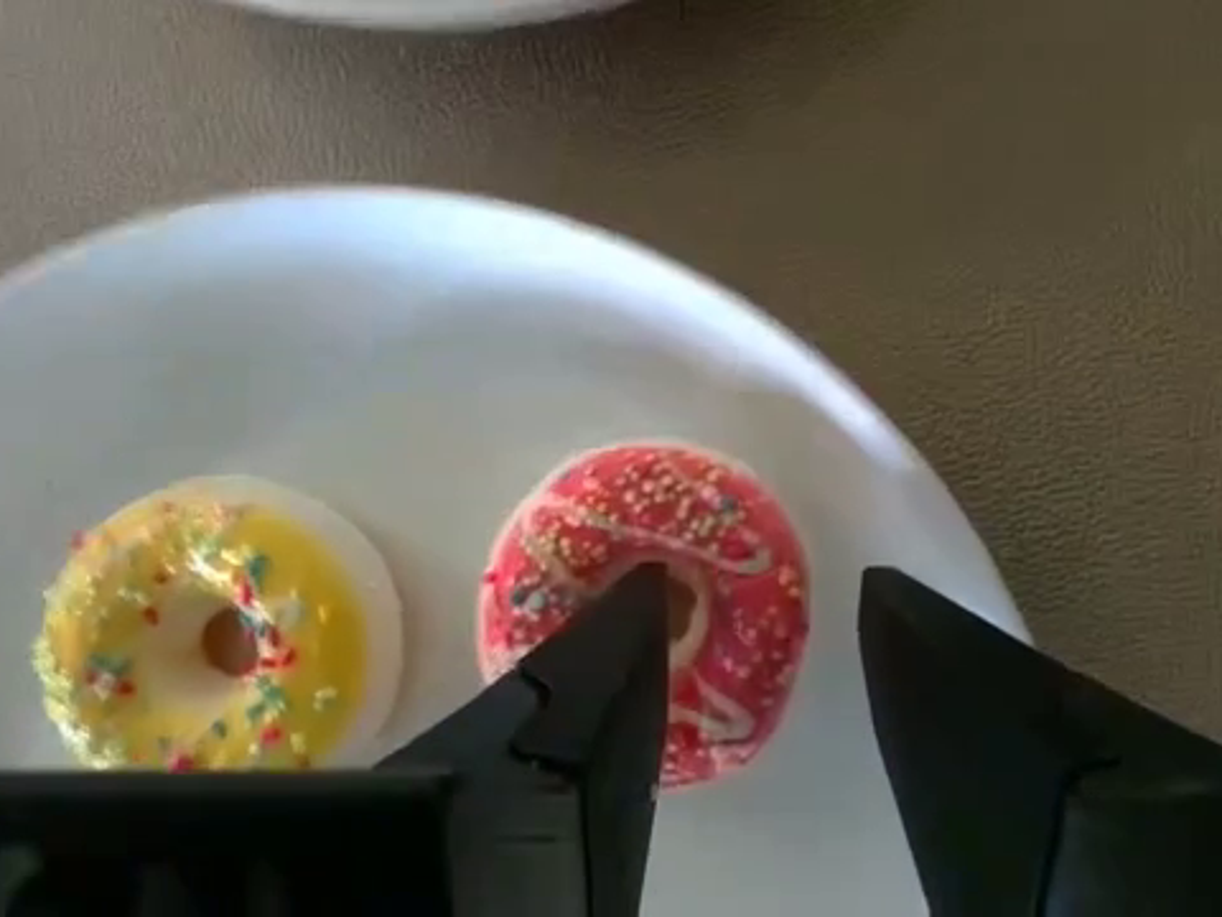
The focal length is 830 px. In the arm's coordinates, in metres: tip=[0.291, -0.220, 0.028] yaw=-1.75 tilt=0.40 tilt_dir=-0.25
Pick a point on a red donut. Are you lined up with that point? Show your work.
Red donut: at (754, 612)
Going straight down, the gripper lands at: (776, 606)
Error right in the image ≈ -0.003 m
Error up in the image ≈ -0.001 m
Image right, in the arm's axes = (cos(yaw), sin(yaw)) = (cos(-1.75), sin(-1.75)) = (-0.178, -0.984)
Image up, in the arm's axes = (-sin(yaw), cos(yaw)) = (0.984, -0.178)
Move = error right × image right + error up × image up = -0.003 × (-0.178, -0.984) + (-0.001) × (0.984, -0.178) = (0.000, 0.003) m
Goal = tip + move = (0.291, -0.220) + (0.000, 0.003) = (0.291, -0.217) m
Length of the move = √(0.000² + 0.003²) = 0.003 m
Lined up (within 0.02 m)? 0.003 < 0.02, so yes
